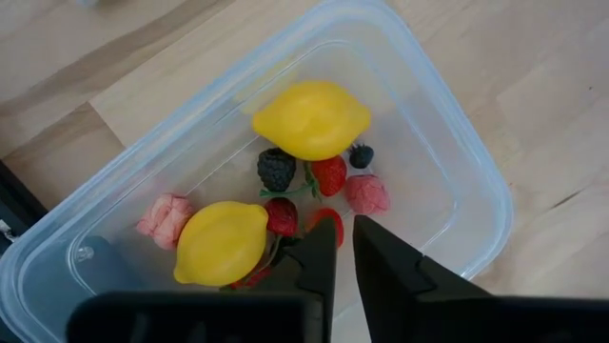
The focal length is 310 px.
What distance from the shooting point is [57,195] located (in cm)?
17.8

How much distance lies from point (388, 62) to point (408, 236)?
0.397ft

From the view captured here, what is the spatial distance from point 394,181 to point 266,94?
0.338ft

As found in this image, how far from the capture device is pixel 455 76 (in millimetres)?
209

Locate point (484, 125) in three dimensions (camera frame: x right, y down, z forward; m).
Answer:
(0.127, -0.035, 0.218)

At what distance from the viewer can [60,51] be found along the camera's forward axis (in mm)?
168

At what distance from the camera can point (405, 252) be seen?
7.5 cm

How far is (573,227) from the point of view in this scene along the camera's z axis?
244 mm

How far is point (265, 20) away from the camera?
0.602 feet

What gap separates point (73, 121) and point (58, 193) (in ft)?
0.143

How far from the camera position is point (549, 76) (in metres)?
0.221

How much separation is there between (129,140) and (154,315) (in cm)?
17.4

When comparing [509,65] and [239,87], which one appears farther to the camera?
[509,65]

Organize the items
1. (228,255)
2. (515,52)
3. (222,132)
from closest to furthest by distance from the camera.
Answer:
(228,255)
(222,132)
(515,52)

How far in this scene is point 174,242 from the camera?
0.166 metres

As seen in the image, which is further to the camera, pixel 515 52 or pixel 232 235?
pixel 515 52

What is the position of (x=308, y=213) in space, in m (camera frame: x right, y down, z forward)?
(0.001, 0.026, 0.201)
